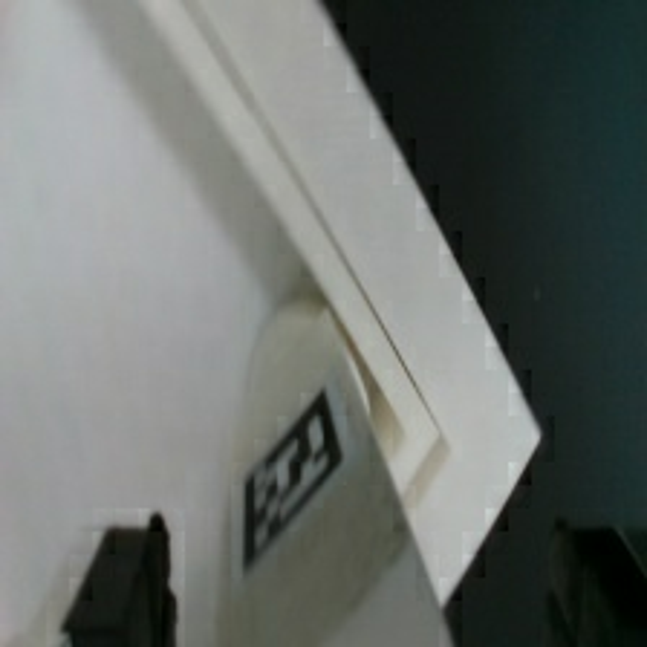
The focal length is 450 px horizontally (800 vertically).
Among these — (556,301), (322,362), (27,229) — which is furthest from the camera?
(556,301)

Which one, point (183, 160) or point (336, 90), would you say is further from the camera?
point (183, 160)

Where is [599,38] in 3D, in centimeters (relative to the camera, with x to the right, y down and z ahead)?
(8.6, -5.0, 14.5)

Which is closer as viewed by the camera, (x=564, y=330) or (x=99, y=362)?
(x=99, y=362)

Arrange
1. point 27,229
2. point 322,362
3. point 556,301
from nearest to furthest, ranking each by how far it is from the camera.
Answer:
1. point 322,362
2. point 27,229
3. point 556,301

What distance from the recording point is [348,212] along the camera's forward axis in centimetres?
11.0

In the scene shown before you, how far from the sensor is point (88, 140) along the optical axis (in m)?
0.122

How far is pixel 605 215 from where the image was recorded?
0.154 meters

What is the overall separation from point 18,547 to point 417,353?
121 mm

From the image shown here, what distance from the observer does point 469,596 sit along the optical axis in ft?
0.550

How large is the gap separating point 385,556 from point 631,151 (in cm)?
14.2

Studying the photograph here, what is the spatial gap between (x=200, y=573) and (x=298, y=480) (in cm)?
7.9

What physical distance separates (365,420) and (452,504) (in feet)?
0.196

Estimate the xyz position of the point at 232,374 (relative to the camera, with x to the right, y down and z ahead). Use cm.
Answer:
(-2.9, 0.9, 13.8)

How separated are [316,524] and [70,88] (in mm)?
97

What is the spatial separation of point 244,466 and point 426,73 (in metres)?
0.085

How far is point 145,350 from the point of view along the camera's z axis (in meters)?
0.133

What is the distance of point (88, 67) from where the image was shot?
4.72 inches

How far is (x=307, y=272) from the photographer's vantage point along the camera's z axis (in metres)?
0.136

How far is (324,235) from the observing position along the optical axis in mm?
110

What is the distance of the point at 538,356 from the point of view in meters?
0.158

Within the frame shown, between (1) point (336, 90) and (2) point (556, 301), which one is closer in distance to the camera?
(1) point (336, 90)

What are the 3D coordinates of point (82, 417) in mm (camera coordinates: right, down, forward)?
(-71, 16, 133)
